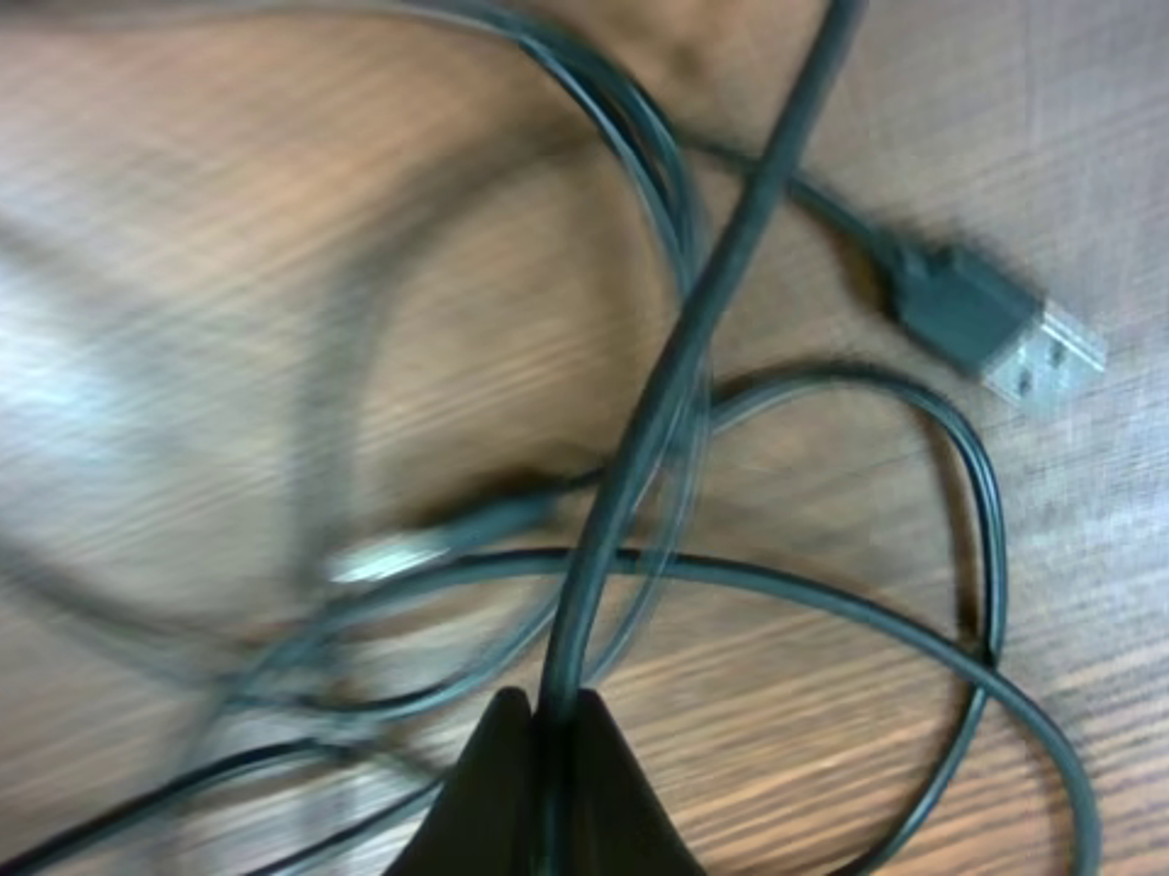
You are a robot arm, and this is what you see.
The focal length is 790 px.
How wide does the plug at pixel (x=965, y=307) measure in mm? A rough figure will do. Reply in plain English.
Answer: The plug at pixel (x=965, y=307): about 14 millimeters.
